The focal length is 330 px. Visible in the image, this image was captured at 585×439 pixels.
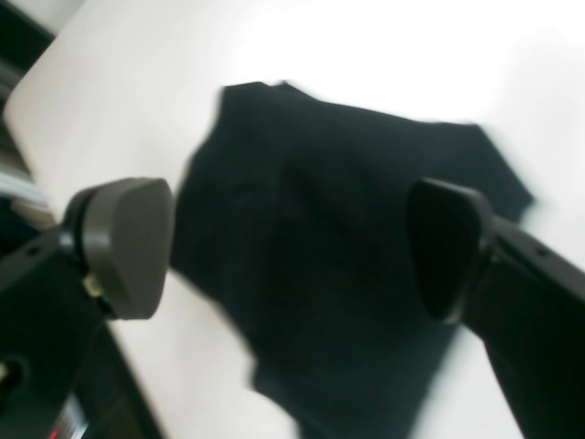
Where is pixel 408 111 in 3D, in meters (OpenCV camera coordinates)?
(0.097, -0.090, 0.281)

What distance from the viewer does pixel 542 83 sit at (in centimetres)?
24.7

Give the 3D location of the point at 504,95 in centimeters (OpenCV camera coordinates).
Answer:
(16.1, -9.4, 25.5)

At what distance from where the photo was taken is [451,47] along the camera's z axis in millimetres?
284

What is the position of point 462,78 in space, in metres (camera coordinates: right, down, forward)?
(0.138, -0.114, 0.271)

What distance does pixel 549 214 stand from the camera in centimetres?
22.2

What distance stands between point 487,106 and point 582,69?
0.065 m

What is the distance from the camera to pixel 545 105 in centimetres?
24.2

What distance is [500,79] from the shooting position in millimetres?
260

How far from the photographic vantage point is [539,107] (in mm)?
243

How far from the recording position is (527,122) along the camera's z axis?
0.244 m

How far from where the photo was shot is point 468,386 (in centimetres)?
22.0

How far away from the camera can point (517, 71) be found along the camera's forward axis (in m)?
0.256
